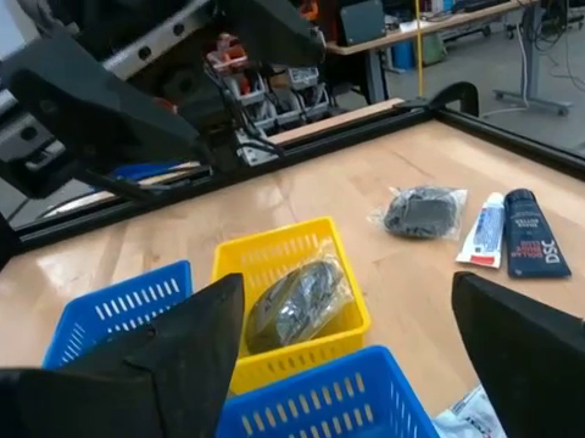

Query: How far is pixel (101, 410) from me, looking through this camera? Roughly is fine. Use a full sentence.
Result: From the viewpoint of this photo, pixel (101, 410) is 0.05 meters away.
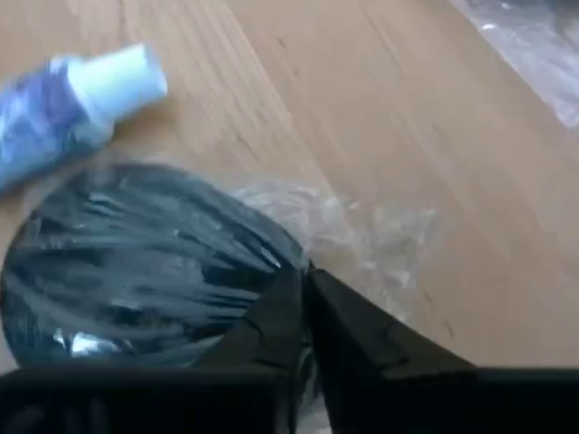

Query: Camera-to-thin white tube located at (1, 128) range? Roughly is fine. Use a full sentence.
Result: The estimated depth of the thin white tube located at (1, 128) from the camera is 0.10 meters.
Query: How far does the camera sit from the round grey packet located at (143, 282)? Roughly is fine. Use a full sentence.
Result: Relative to the camera, the round grey packet located at (143, 282) sits at a depth of 0.10 meters.
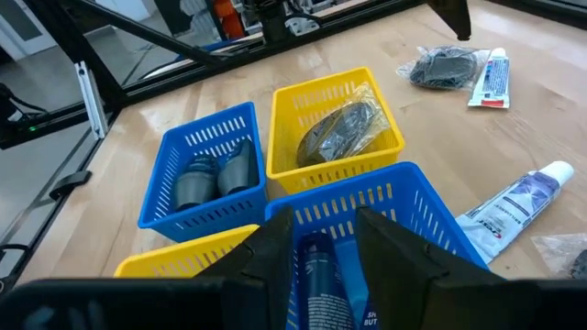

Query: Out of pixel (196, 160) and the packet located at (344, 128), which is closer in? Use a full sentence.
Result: Of the packet located at (344, 128) and pixel (196, 160), the one nearer the lens is the packet located at (344, 128).
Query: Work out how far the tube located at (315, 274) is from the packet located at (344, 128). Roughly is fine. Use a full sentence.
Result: Going straight from the tube located at (315, 274) to the packet located at (344, 128) covers 0.14 meters.
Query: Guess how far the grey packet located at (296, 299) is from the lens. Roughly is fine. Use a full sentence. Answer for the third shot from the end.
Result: The distance between the lens and the grey packet located at (296, 299) is 0.31 meters.
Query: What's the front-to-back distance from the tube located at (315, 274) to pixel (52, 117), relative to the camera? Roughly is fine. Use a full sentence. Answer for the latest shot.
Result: Measured from the camera, pixel (52, 117) sits behind the tube located at (315, 274) by 0.45 meters.
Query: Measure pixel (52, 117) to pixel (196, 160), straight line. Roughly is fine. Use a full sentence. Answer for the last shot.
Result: Measured point to point, pixel (52, 117) and pixel (196, 160) are 0.53 meters apart.
